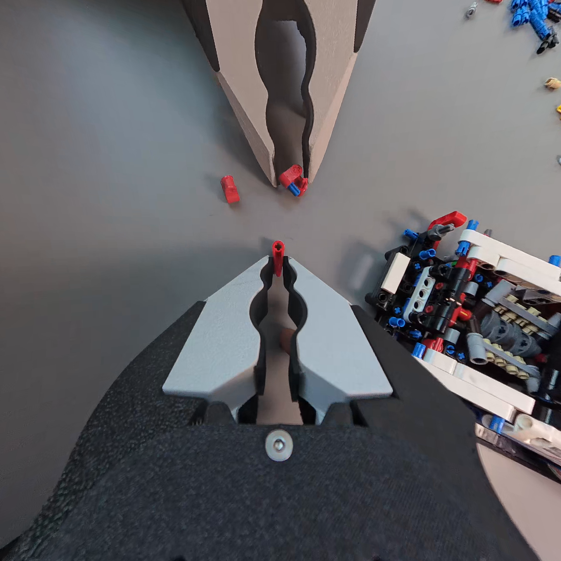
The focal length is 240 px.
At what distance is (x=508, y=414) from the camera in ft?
0.40

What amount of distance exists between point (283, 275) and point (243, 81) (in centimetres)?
10.0

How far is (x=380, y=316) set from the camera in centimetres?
15.5

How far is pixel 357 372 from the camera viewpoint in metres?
0.07

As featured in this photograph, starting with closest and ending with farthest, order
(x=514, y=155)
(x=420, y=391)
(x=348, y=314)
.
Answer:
(x=420, y=391), (x=348, y=314), (x=514, y=155)

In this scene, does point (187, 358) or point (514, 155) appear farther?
point (514, 155)

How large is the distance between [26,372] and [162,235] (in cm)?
10.5

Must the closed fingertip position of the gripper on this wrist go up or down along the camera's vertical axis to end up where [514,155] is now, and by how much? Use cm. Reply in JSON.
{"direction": "up", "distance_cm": 8.6}

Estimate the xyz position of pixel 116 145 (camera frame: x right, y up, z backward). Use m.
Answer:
(-0.104, 0.085, -0.149)

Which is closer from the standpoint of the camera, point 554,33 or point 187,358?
point 187,358

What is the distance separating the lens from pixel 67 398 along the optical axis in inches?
5.22

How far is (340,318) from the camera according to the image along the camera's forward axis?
0.09 meters

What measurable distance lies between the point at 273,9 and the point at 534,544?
1.227 feet

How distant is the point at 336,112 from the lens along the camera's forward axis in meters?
0.13

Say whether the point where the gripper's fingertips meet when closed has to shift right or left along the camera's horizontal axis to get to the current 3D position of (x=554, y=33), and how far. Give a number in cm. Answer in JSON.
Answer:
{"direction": "right", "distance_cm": 23.3}

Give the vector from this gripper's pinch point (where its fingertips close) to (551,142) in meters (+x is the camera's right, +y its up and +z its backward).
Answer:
(0.225, 0.100, -0.043)

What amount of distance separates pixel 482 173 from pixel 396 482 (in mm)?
230

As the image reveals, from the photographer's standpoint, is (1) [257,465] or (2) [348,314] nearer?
(1) [257,465]

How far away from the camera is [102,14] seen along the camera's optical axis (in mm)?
155

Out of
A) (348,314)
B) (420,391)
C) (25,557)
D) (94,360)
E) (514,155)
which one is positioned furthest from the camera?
(514,155)

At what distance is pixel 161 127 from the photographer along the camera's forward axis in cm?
15.4

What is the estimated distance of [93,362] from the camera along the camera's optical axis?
5.36 inches

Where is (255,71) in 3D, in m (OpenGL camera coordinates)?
(-0.012, 0.102, -0.114)

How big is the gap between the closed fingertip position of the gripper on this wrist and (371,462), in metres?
0.12

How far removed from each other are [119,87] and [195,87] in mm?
48

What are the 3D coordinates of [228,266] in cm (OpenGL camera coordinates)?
(-3.3, 0.9, -15.2)

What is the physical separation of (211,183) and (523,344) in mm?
217
